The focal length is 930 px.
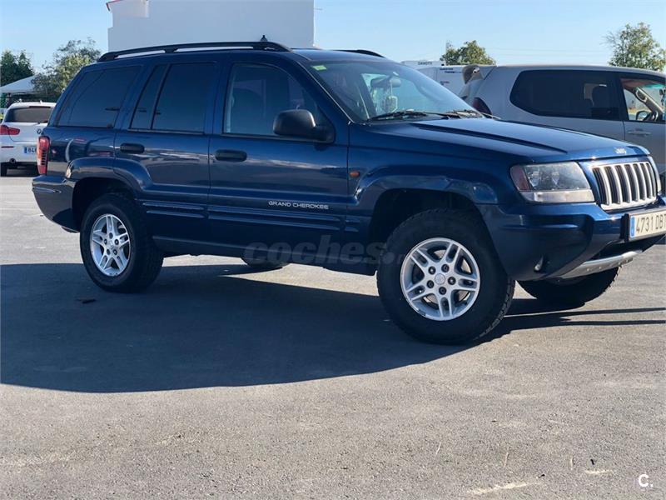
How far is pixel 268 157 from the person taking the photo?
6.52m

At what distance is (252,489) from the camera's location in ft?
12.0

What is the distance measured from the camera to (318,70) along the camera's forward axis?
21.8 ft

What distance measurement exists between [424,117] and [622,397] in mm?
2620

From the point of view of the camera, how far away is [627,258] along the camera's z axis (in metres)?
5.99

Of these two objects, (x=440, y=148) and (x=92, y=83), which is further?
(x=92, y=83)

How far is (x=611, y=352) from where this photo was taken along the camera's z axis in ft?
18.7

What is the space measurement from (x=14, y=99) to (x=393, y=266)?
6358cm

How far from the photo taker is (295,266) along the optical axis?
367 inches

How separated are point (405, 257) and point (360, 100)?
1273mm

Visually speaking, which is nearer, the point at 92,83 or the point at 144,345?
the point at 144,345

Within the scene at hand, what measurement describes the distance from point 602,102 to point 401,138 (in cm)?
583

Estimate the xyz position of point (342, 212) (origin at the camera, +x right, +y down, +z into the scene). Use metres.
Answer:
(0.06, -0.25, 6.21)

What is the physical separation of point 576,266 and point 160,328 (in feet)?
9.40

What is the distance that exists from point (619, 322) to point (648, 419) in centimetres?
221

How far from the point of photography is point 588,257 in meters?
5.64

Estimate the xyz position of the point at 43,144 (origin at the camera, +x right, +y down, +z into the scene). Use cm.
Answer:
(-255, -93, 819)

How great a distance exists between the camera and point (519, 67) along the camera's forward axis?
11359mm

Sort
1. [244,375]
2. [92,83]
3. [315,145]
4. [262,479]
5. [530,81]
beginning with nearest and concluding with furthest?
[262,479] < [244,375] < [315,145] < [92,83] < [530,81]

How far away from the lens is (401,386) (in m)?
5.03

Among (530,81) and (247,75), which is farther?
(530,81)

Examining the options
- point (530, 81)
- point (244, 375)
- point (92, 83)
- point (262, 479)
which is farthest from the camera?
point (530, 81)

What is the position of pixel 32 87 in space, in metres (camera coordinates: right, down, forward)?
(-20.88, -11.27, 64.56)
